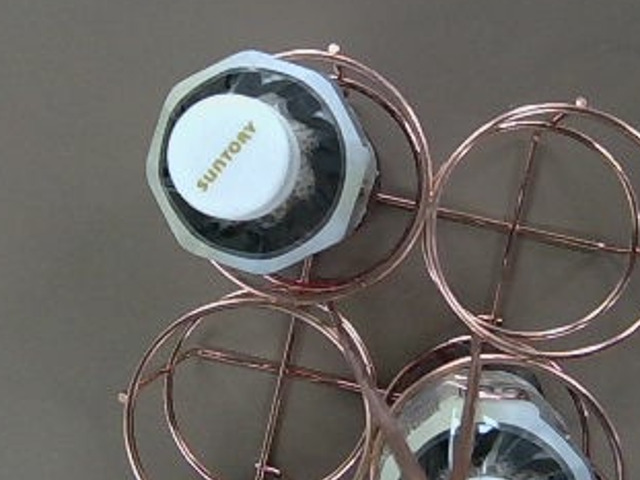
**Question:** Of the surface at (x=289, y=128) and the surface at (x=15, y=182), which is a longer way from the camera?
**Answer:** The surface at (x=15, y=182)

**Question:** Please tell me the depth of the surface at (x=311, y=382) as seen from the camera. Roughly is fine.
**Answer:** About 447 millimetres

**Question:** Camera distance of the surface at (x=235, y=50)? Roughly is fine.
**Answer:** About 447 millimetres

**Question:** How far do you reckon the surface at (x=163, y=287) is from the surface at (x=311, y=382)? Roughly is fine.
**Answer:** About 82 millimetres

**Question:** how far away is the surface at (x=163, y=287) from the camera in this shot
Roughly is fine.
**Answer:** About 452 millimetres

